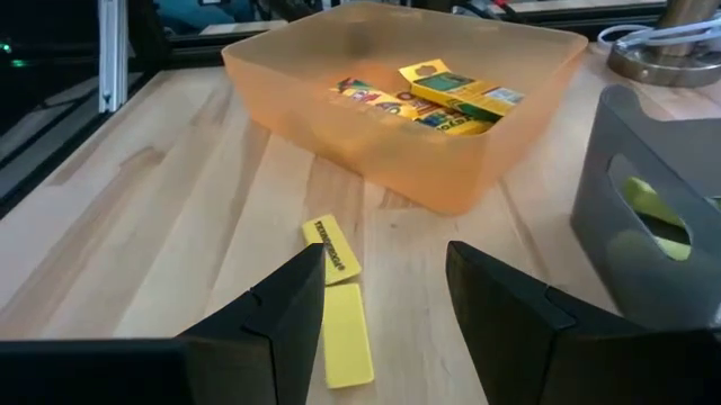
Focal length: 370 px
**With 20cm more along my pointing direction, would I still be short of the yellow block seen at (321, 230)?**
No.

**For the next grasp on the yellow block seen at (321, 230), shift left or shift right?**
Left.

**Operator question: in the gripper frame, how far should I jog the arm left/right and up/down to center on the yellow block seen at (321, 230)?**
3.3cm left, 4.2cm down.

